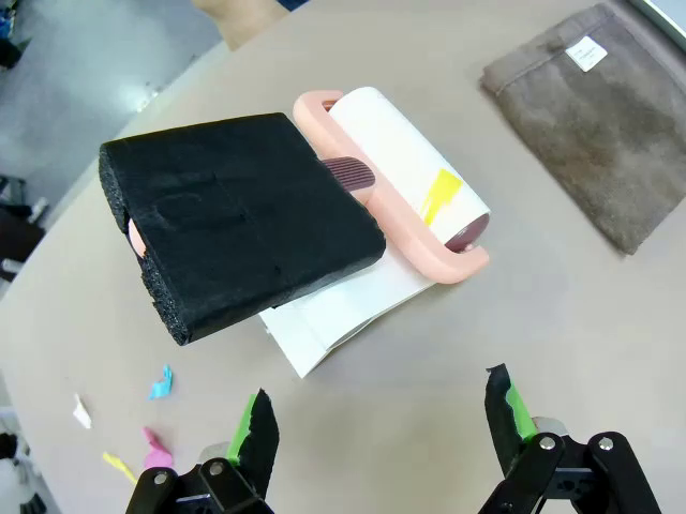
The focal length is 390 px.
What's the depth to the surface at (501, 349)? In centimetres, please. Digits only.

22.3

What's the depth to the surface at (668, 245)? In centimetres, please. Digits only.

20.8

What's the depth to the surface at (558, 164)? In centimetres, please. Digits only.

22.6

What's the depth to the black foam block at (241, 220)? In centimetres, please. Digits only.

13.0

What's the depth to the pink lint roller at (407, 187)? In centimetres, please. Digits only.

19.0

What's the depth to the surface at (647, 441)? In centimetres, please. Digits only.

18.9

